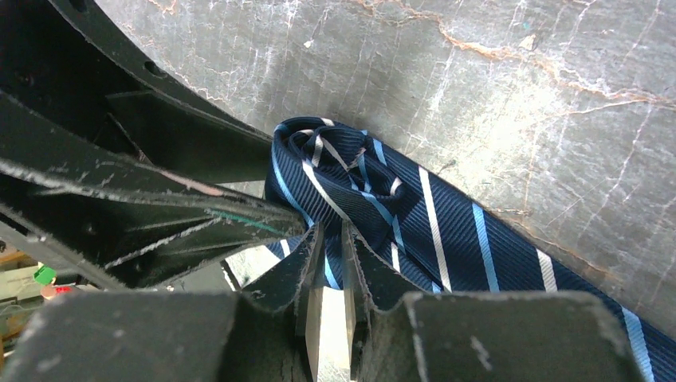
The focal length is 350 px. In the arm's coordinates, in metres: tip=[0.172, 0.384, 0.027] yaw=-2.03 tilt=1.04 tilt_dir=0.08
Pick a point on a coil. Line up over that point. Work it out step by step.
Coil: pixel (327, 170)
Where the gripper would land: (332, 230)
Error right in the image ~ -0.002 m
Error up in the image ~ 0.026 m
Image right, in the arm's axes = (cos(yaw), sin(yaw)) = (cos(-2.03), sin(-2.03)) = (-0.443, -0.896)
Image up, in the arm's axes = (-sin(yaw), cos(yaw)) = (0.896, -0.443)
Move = error right * image right + error up * image up = -0.002 * (-0.443, -0.896) + 0.026 * (0.896, -0.443) = (0.024, -0.010) m
Target = tip + move = (0.172, 0.384) + (0.024, -0.010) = (0.196, 0.374) m
Length of the move = sqrt(0.024**2 + (-0.010)**2) = 0.026 m
Lined up before the move (within 0.02 m)? 0.026 >= 0.02, so no
